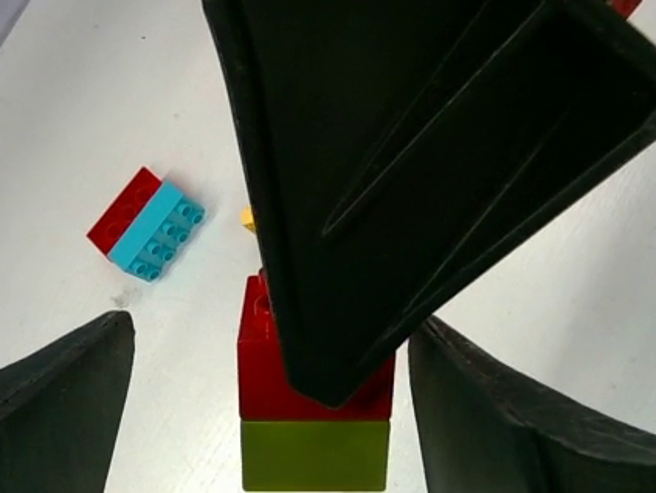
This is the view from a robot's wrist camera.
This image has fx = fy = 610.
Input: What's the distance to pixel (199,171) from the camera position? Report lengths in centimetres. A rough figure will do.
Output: 43 cm
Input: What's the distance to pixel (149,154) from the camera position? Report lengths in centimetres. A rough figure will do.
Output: 44 cm
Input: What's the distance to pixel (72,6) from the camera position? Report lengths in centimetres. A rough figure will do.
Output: 51 cm
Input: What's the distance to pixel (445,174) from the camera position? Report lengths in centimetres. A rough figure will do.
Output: 9 cm
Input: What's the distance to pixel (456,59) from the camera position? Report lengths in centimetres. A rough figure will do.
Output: 9 cm
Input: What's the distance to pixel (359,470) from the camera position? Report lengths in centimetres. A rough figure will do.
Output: 13 cm
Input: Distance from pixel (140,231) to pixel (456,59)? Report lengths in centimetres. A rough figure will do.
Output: 33 cm
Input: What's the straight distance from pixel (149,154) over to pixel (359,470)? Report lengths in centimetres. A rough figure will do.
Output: 36 cm
